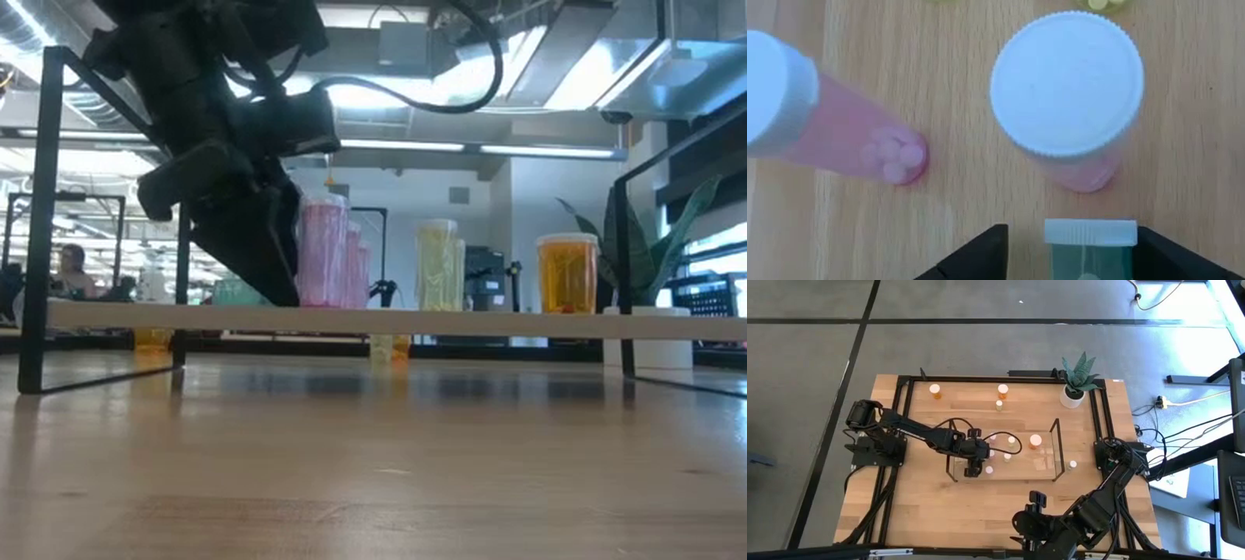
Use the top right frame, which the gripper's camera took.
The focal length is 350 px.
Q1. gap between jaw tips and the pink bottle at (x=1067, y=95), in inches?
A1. I'd put it at 2.5in.

